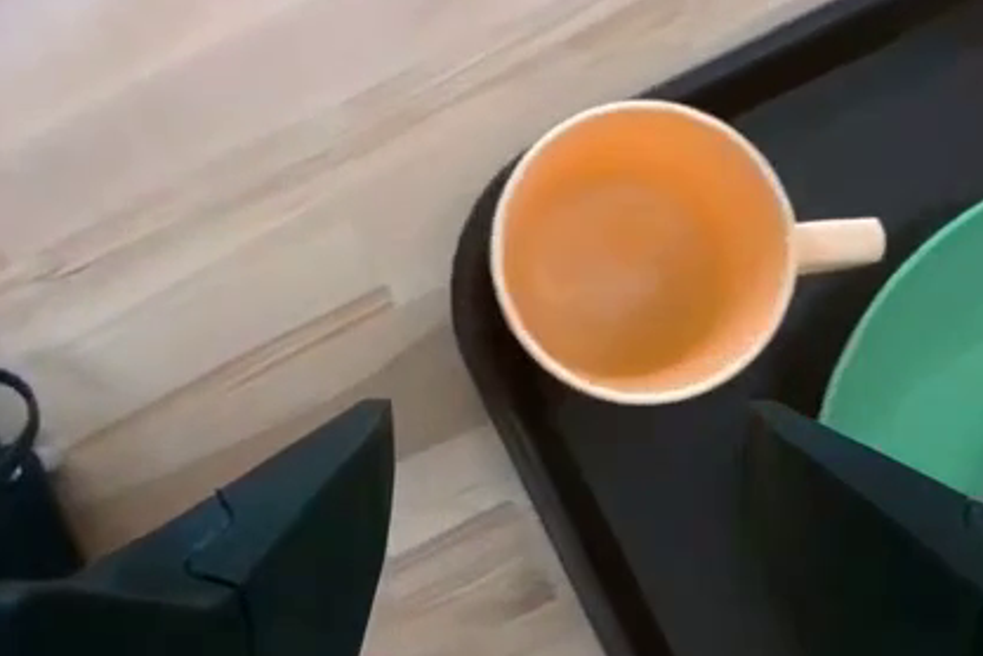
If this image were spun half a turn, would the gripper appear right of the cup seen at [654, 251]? yes
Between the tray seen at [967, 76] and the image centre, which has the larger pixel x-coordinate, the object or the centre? the object
